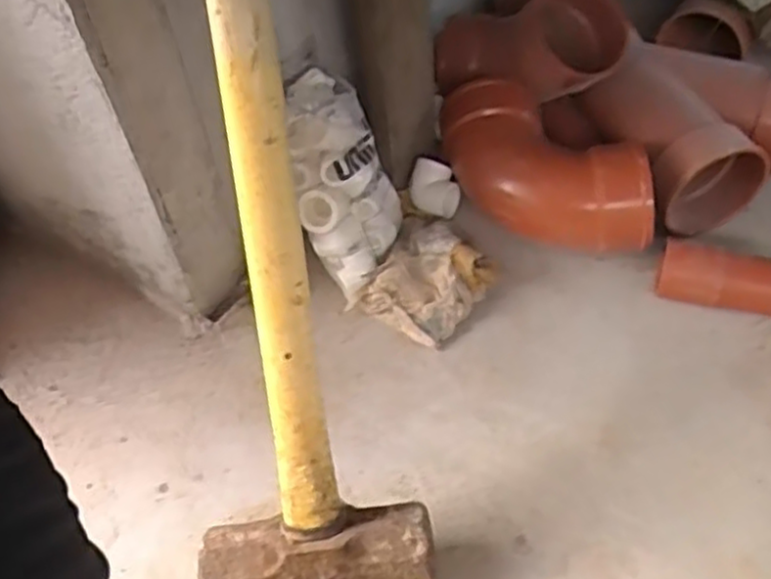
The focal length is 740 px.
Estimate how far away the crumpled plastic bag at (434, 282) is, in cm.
76.5
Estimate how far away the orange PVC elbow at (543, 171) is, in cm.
80.4
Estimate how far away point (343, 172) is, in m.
0.720
